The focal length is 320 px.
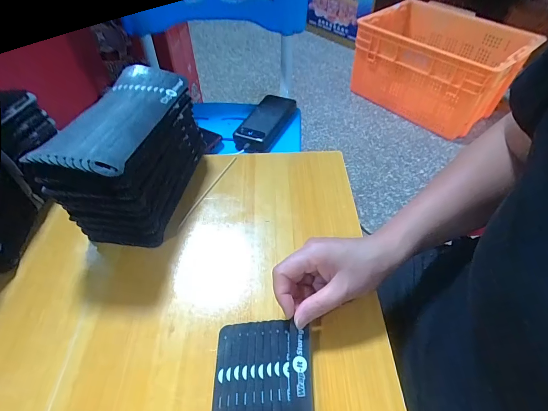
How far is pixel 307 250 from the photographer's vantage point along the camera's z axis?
29.4 cm

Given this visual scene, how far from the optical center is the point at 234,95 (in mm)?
2652

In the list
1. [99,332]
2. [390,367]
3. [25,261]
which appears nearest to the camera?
[390,367]

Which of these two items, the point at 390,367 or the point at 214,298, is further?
the point at 214,298

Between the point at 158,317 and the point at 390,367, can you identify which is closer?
the point at 390,367

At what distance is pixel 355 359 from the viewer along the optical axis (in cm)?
29.2

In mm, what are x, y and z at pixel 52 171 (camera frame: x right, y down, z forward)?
(-208, -32, 303)

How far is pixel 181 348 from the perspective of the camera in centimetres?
30.5

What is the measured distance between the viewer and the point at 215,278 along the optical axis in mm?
351

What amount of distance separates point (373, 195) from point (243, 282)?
36.40 inches

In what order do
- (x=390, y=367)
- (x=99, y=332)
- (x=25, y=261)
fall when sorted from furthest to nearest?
(x=25, y=261) → (x=99, y=332) → (x=390, y=367)

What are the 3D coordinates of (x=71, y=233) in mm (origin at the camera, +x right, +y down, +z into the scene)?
(-251, 34, 400)

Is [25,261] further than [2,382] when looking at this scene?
Yes

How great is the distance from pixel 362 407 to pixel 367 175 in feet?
3.568

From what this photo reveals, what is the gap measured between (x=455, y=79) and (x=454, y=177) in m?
1.588

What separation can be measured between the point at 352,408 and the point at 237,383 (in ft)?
0.325

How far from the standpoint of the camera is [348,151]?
1.407 m

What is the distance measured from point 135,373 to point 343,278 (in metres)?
0.207

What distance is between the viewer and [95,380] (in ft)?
0.947

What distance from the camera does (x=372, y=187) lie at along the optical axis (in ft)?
3.965

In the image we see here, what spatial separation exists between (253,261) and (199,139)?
0.787ft

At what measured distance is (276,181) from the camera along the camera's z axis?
0.455m

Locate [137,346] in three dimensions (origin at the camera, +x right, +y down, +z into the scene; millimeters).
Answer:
(-130, 134, 305)
